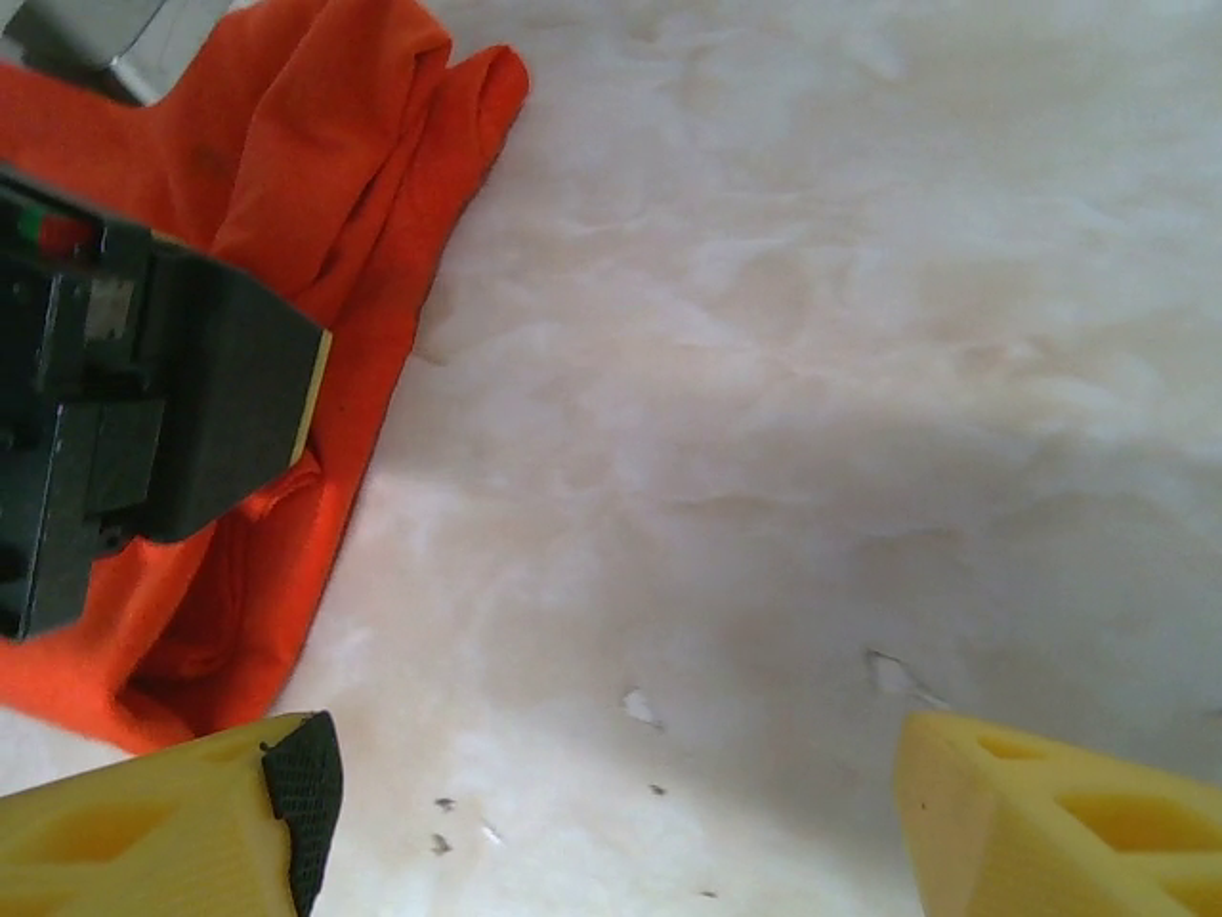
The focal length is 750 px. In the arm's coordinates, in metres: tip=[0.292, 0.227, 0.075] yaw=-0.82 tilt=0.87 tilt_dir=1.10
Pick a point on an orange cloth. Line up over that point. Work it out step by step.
Orange cloth: pixel (319, 151)
Where the gripper would land: (737, 744)
Gap right in the picture ~ -0.090 m
Gap up in the picture ~ 0.145 m
Picture right, in the arm's axes = (cos(yaw), sin(yaw)) = (cos(-0.82), sin(-0.82)) = (0.682, -0.731)
Picture up, in the arm's axes = (-sin(yaw), cos(yaw)) = (0.731, 0.682)
Move = gap right * picture right + gap up * picture up = -0.090 * (0.682, -0.731) + 0.145 * (0.731, 0.682) = (0.045, 0.165) m
New position = tip + move = (0.292, 0.227) + (0.045, 0.165) = (0.337, 0.392) m
Distance to move = sqrt(0.045**2 + 0.165**2) = 0.171 m
Lined up already (within 0.02 m)? 0.171 >= 0.02, so no
